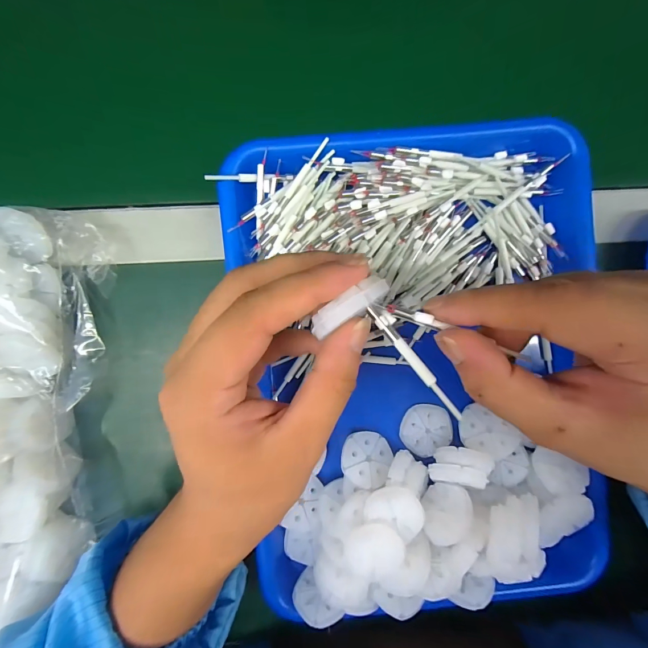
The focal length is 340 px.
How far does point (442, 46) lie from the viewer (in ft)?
2.168

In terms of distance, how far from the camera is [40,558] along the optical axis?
8.74 inches

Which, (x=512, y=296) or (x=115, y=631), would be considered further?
(x=115, y=631)

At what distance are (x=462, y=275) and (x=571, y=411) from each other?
13.0 centimetres

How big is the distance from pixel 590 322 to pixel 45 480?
0.316 m

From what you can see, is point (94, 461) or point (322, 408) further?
point (94, 461)

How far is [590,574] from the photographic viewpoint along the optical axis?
0.241 meters

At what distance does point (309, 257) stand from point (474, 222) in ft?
0.515

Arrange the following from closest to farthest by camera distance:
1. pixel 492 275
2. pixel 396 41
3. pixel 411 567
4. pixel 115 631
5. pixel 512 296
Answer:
pixel 512 296 → pixel 115 631 → pixel 411 567 → pixel 492 275 → pixel 396 41

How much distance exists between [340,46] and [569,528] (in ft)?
2.819

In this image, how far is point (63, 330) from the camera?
0.750 feet

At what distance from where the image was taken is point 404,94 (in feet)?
2.380

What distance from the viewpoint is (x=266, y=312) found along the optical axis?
12.1cm

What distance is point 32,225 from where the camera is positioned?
22.4 cm

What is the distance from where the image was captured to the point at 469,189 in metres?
0.233

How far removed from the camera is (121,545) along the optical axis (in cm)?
20.0

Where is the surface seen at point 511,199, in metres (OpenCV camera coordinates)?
(0.131, -0.087, 0.234)

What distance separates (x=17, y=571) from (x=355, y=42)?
2.987ft

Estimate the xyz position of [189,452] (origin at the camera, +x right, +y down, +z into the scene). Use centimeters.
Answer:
(-5.4, 5.2, 13.4)

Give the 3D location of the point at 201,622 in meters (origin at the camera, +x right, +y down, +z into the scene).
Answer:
(-0.074, 0.179, 0.202)

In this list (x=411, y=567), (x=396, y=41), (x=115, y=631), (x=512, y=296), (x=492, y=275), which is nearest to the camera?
(x=512, y=296)

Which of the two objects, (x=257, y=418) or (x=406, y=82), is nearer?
(x=257, y=418)

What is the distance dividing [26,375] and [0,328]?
34 millimetres
